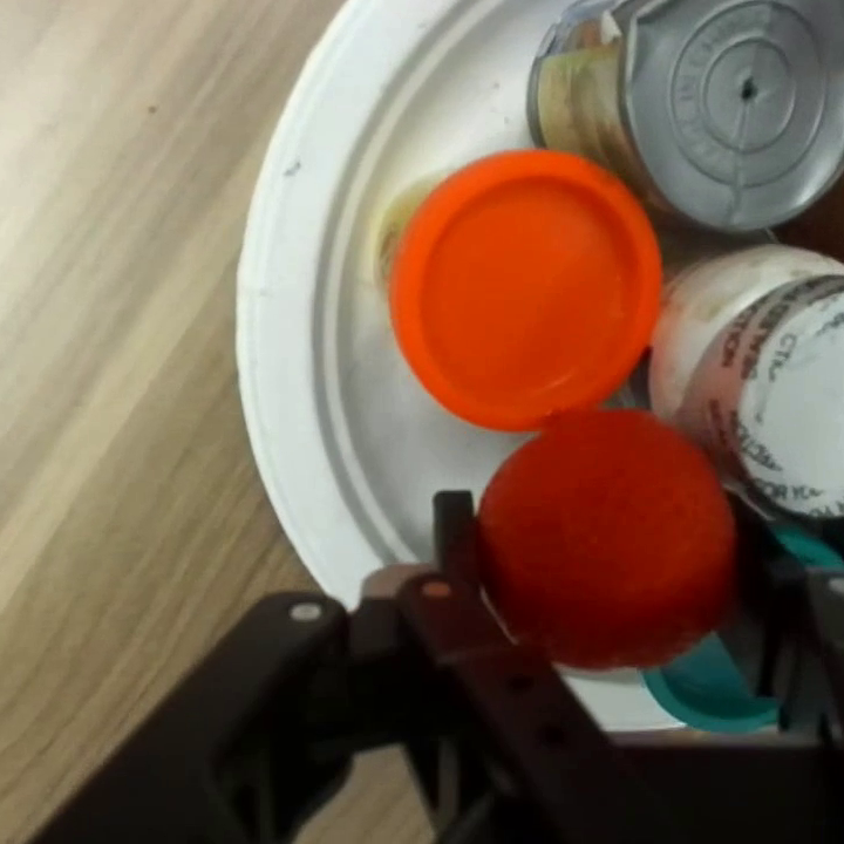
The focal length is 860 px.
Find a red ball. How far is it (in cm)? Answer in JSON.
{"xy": [608, 525], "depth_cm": 13.6}
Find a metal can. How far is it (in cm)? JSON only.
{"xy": [707, 95], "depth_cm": 14.1}
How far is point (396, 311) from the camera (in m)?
0.151
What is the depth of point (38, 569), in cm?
21.5
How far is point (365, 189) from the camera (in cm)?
18.4
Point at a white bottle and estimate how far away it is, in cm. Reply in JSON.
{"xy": [801, 371], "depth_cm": 13.7}
